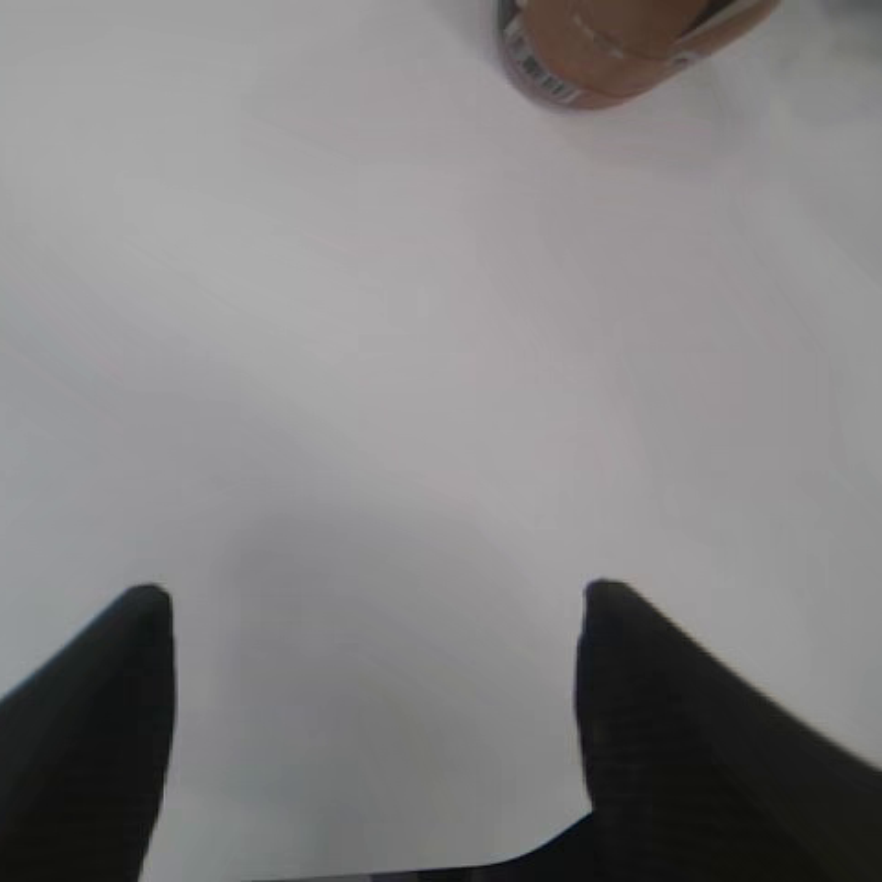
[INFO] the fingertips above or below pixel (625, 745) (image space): above
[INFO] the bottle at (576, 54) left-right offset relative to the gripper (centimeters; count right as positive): +5.5
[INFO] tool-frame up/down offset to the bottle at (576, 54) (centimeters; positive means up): +7.4
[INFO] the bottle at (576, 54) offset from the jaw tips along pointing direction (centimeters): 16.3
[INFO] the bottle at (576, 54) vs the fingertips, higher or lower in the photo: higher
